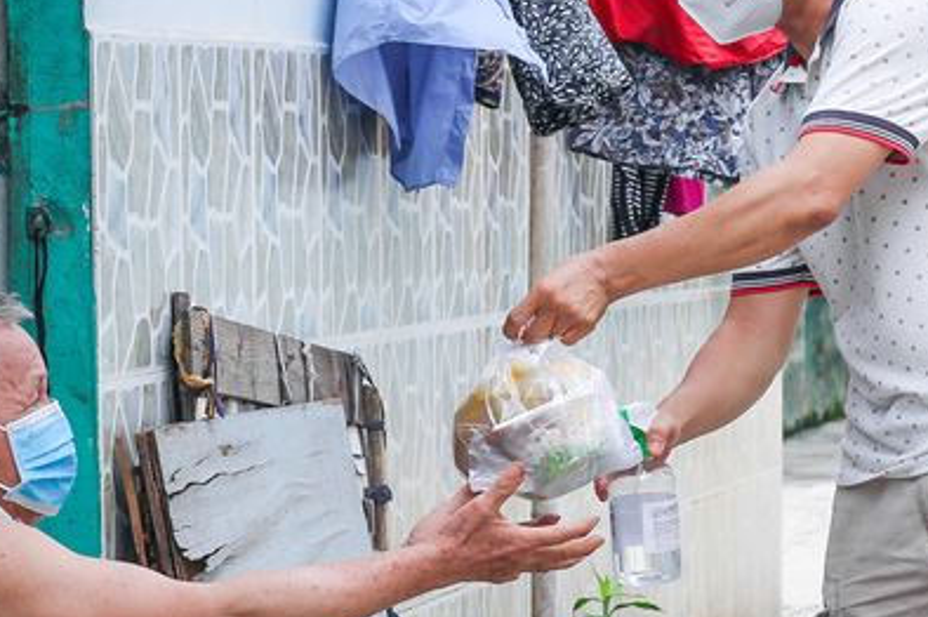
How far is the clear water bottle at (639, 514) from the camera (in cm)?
434.8
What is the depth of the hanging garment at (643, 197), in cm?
670.7
